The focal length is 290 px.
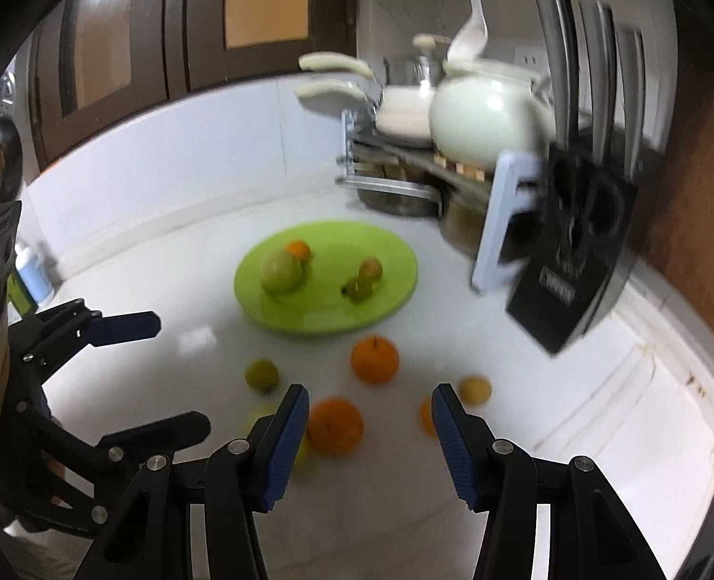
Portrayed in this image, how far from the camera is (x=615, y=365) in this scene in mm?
234

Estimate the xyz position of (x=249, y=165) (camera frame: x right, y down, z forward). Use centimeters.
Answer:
(-21.6, -25.0, 52.3)

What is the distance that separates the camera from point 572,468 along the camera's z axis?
5.3 cm

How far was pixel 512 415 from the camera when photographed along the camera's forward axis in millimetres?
212

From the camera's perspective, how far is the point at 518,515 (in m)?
0.04

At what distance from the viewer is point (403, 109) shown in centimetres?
38.1

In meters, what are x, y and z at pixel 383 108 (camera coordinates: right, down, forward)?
(0.040, -0.297, 0.412)

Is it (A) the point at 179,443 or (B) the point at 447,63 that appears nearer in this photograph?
(A) the point at 179,443

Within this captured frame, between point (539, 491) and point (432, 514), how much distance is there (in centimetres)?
14.5

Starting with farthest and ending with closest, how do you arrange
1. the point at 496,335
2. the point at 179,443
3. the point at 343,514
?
1. the point at 496,335
2. the point at 343,514
3. the point at 179,443

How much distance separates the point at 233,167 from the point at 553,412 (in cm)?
63.1

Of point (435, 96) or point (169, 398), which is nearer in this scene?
point (169, 398)

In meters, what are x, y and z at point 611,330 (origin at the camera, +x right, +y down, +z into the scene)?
(0.333, 0.046, 0.274)

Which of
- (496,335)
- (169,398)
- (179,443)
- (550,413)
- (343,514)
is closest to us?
(179,443)

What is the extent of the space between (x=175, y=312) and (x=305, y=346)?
0.627 ft

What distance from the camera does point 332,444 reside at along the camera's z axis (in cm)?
17.9

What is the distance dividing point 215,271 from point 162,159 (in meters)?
0.29

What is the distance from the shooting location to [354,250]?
1.328 ft

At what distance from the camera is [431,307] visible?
319mm

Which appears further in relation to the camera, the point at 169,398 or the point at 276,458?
the point at 169,398

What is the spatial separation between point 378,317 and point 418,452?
133 mm

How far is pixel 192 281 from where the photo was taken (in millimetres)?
373
